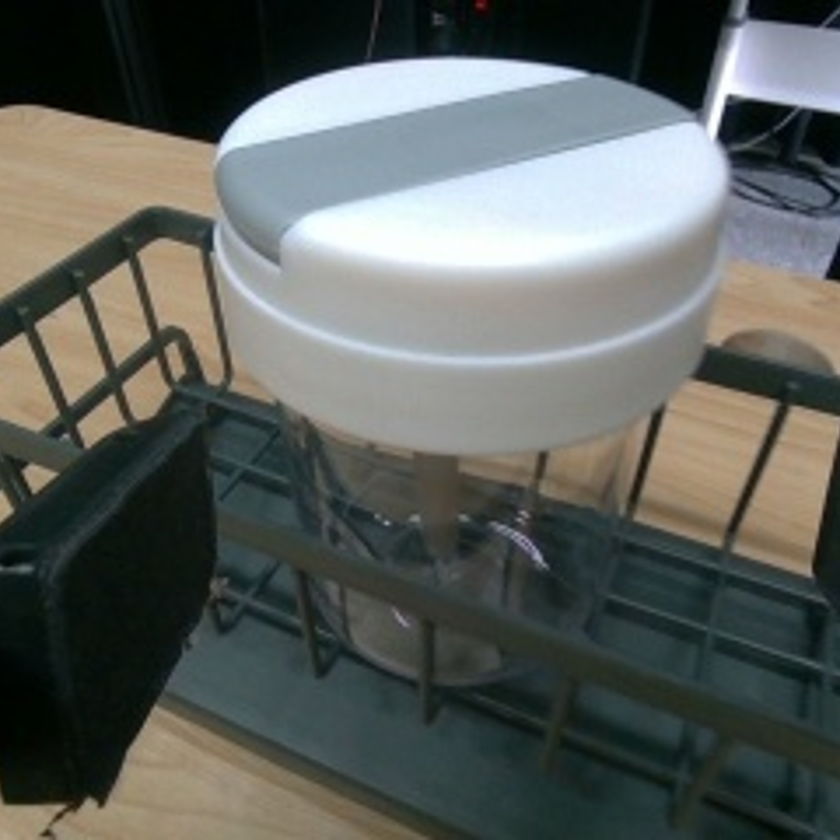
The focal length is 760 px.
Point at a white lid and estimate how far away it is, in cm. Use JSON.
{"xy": [474, 201], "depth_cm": 10.2}
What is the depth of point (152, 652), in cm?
7.7
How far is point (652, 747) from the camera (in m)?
0.186
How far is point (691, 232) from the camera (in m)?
0.102
